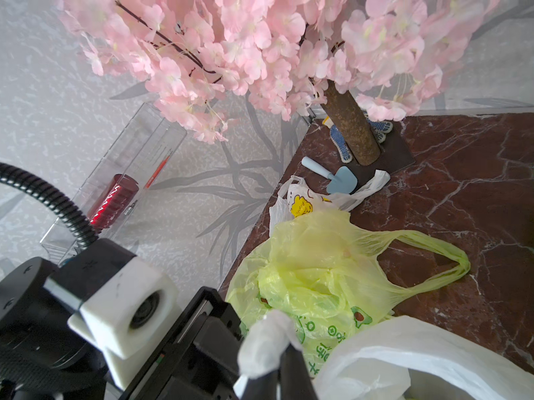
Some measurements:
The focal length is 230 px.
Tell me how far the end effector's fingertips are from the yellow-green bag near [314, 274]. Give it in cm. Round it. Format: JSON -> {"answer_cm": 35}
